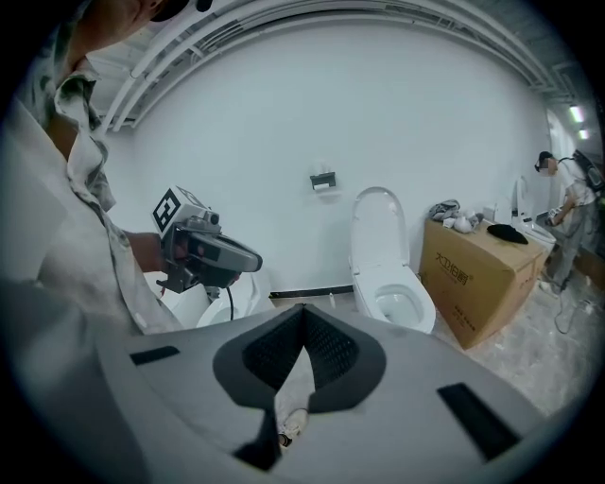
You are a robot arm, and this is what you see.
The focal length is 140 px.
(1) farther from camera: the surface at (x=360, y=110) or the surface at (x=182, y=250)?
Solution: the surface at (x=360, y=110)
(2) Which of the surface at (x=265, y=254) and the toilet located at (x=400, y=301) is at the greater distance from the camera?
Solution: the surface at (x=265, y=254)
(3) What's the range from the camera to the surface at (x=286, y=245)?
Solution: 125.7cm
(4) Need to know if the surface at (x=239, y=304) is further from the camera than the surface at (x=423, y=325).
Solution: yes
